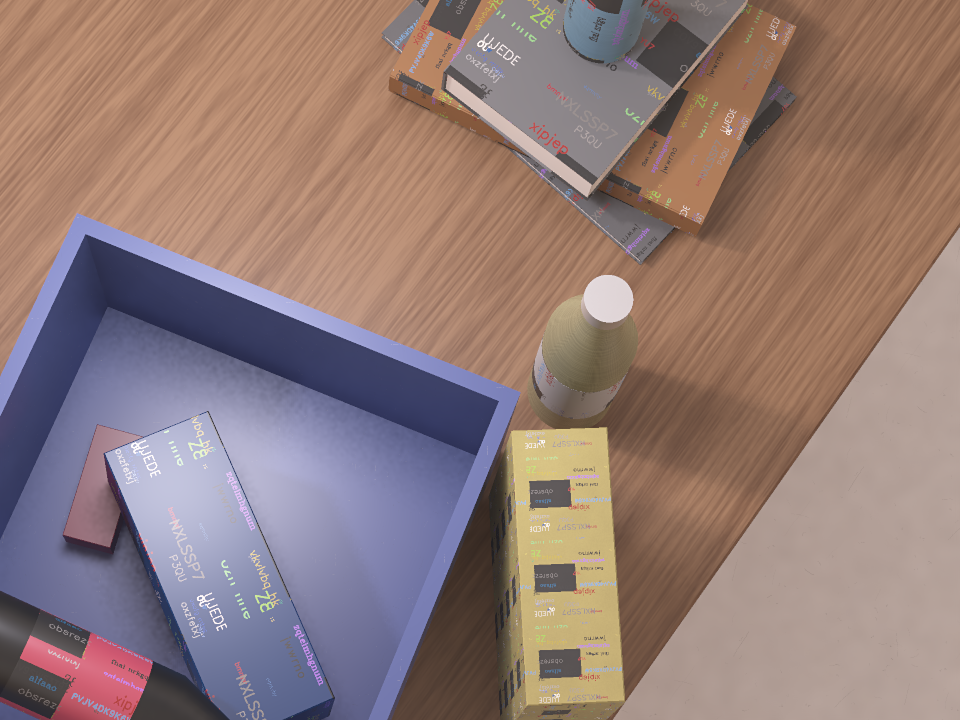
The scene depth at the surface at <605, 217> is six feet.
Comparing the box seen at <216, 575> with the surface at <959, 297>, the nearer to the camera is the box seen at <216, 575>.
The block seen at <97, 497> and the surface at <959, 297> are three feet apart.
